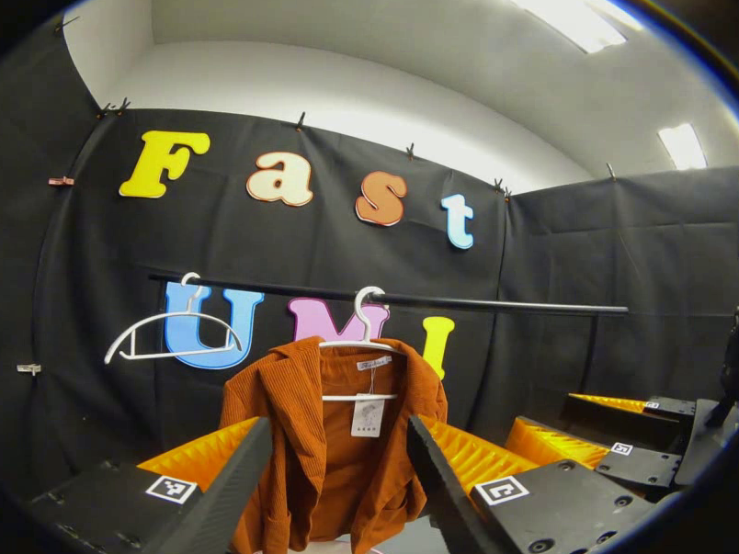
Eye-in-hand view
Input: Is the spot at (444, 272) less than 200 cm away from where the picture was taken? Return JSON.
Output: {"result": true}
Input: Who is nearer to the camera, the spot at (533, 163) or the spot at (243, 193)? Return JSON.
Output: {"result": "spot at (243, 193)"}
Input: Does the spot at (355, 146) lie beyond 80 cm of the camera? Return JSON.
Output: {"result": true}
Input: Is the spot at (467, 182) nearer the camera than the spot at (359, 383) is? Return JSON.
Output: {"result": false}
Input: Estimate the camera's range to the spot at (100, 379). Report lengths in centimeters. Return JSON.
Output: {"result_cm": 59.1}
